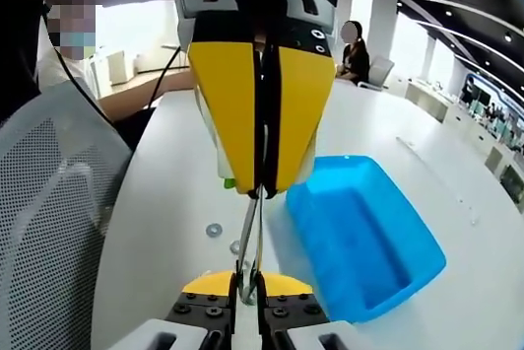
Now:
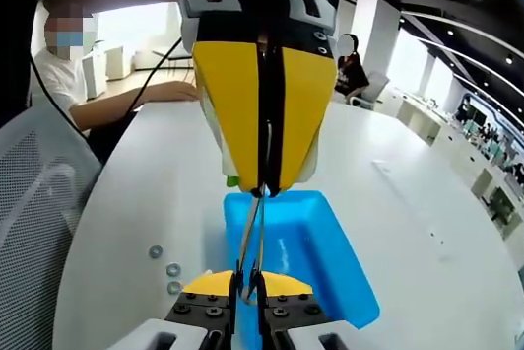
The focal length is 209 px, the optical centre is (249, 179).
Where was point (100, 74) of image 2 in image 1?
[104, 79]
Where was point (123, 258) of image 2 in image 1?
[174, 243]
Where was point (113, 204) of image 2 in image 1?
[152, 187]
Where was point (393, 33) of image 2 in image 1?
[392, 17]
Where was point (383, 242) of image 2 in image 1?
[423, 207]
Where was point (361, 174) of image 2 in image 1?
[390, 148]
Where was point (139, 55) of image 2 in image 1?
[141, 58]
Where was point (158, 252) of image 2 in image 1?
[216, 231]
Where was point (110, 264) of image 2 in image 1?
[159, 251]
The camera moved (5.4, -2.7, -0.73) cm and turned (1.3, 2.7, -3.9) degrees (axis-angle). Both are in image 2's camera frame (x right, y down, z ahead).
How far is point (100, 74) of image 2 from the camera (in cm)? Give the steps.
In image 1: (104, 79)
Lens distortion: too large to triangulate
Estimated depth ≈ 238.4 cm
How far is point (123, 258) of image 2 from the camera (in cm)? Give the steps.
In image 1: (174, 243)
Lens distortion: too large to triangulate
Estimated depth ≈ 19.0 cm
